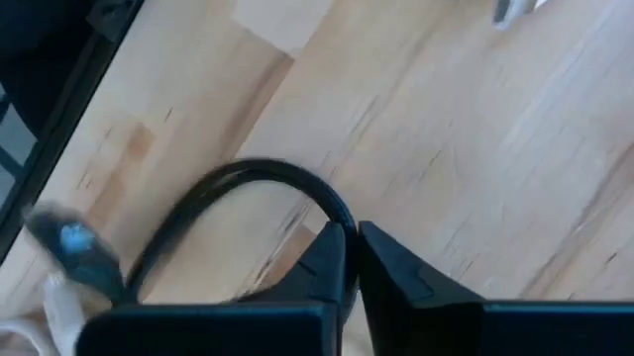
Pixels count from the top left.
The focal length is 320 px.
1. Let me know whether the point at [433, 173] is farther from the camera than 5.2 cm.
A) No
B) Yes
B
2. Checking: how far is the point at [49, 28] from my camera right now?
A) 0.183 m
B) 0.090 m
A
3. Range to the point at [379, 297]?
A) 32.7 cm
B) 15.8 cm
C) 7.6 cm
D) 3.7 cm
C
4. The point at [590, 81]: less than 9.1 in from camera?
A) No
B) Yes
B
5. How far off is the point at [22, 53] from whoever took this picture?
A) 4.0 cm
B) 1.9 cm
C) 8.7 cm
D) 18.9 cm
D
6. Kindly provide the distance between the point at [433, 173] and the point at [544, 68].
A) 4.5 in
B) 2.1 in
B
